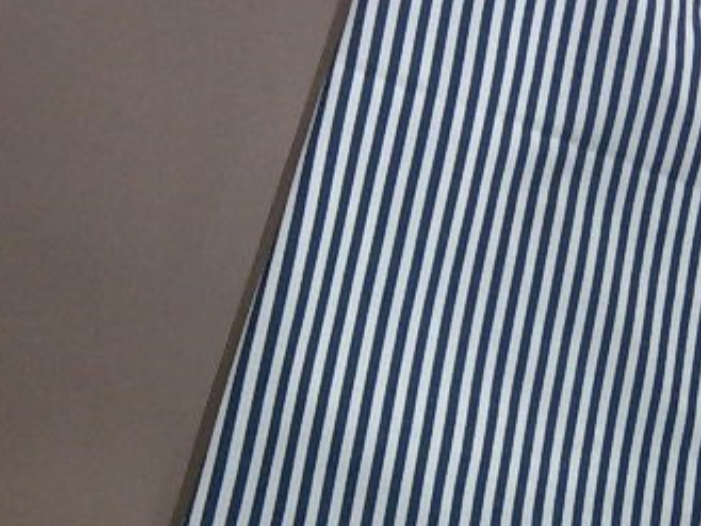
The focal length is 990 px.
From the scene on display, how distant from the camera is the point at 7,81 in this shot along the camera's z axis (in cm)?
28.9

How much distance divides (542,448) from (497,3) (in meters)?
0.140

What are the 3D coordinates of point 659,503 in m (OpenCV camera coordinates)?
(0.095, 0.074, 0.294)

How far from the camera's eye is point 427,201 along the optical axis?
0.301 meters

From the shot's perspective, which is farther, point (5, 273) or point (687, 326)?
point (687, 326)

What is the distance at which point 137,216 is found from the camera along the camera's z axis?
28.6cm

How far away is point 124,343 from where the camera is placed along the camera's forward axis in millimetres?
278

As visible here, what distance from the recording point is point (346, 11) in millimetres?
308

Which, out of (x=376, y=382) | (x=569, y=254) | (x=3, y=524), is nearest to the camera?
(x=3, y=524)

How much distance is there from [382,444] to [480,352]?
41mm

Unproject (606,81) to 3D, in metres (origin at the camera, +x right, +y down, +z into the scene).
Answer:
(0.082, -0.058, 0.315)

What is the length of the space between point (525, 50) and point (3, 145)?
0.155 metres

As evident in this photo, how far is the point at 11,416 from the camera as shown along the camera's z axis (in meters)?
0.271

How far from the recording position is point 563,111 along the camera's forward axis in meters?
0.314

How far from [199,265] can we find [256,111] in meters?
0.048

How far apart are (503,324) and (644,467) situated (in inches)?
2.49

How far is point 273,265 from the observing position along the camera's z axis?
0.947 feet

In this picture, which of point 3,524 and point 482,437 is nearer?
point 3,524

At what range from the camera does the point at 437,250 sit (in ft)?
0.978

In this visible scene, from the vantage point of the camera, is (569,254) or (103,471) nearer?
(103,471)

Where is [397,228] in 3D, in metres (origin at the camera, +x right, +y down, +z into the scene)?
(0.014, -0.010, 0.297)

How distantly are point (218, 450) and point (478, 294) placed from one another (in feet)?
0.290

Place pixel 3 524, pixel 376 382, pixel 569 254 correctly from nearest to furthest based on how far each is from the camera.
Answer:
1. pixel 3 524
2. pixel 376 382
3. pixel 569 254
